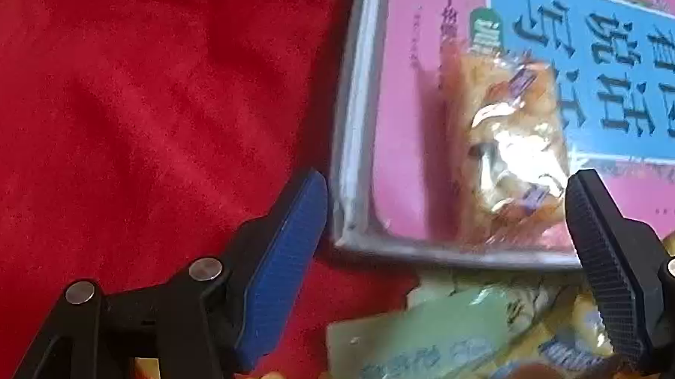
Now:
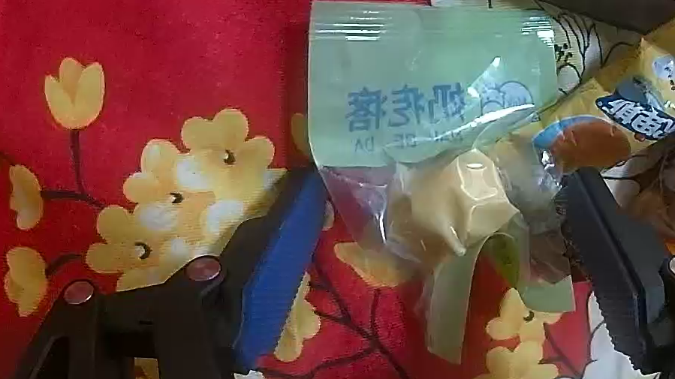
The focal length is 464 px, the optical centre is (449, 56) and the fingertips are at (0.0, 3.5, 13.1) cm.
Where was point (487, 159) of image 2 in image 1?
out of view
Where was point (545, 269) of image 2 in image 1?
out of view
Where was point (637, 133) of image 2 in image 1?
[568, 369]
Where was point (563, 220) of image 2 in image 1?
out of view
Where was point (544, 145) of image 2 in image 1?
out of view
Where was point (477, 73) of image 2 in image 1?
[447, 338]
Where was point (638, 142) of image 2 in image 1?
[570, 374]
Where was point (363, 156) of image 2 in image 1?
out of view
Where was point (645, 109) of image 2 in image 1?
[574, 352]
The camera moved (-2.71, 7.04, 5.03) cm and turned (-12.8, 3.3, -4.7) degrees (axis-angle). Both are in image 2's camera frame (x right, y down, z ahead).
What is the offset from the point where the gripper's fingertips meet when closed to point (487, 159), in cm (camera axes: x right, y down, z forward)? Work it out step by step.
Same point in image 1: out of view, so can't triangulate
Depth ≈ 11.6 cm
Right of the camera = (x - centre x) * depth / focal length = (487 - 449) * 11.6 / 464 = 1.0 cm
Down from the camera = (y - centre y) * depth / focal length = (159 - 56) * 11.6 / 464 = 2.6 cm
Offset = (right, down, depth) - fingertips = (1.0, 2.6, 11.6) - (0.0, 3.5, 13.1) = (1.0, -0.9, -1.5) cm
Between the fingers? maybe
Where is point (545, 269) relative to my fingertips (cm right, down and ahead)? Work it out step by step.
Same point in image 1: out of view, so can't triangulate
Depth ≈ 11.4 cm
Right of the camera ≈ 2.6 cm
Down from the camera ≈ 5.8 cm
Offset = (right, down, depth) - fingertips = (2.6, 5.8, 11.4) - (0.0, 3.5, 13.1) = (2.6, 2.3, -1.7) cm
Between the fingers? maybe
